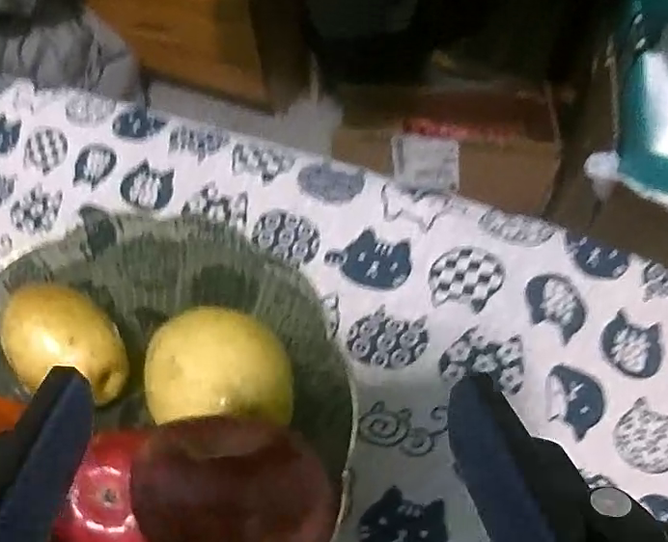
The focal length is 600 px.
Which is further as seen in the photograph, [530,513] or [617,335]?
[617,335]

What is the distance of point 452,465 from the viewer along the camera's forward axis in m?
0.254

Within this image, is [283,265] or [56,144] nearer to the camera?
[283,265]

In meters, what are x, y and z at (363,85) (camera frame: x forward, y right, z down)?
(0.775, 0.042, -0.249)

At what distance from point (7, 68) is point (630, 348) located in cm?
83.4

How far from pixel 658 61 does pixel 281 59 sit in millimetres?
535

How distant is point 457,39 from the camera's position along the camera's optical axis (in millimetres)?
769

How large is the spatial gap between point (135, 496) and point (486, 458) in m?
0.141

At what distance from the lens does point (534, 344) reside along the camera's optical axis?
10.99 inches

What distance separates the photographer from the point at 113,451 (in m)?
0.233

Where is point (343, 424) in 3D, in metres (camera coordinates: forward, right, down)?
(0.240, 0.005, 0.063)

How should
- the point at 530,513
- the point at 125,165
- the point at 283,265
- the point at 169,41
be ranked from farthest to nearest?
the point at 169,41
the point at 125,165
the point at 283,265
the point at 530,513

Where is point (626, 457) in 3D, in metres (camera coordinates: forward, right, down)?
(0.263, 0.148, 0.094)

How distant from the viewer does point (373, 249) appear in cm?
33.2

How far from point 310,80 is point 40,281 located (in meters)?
0.672

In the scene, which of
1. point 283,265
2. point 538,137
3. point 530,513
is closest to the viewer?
point 530,513

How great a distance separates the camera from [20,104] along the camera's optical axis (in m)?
0.413

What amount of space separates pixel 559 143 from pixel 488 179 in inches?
3.68

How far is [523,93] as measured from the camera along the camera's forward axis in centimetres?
69.6

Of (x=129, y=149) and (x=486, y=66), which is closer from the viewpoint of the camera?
(x=129, y=149)

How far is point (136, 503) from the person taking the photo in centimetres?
19.0

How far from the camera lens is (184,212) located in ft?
1.163

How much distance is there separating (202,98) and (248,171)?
627 millimetres
